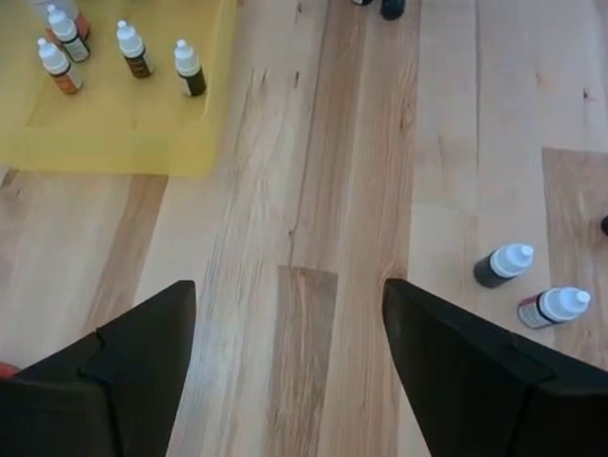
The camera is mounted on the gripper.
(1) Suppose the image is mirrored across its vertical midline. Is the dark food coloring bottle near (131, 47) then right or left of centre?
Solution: Right
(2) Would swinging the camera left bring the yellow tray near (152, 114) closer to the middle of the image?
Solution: Yes
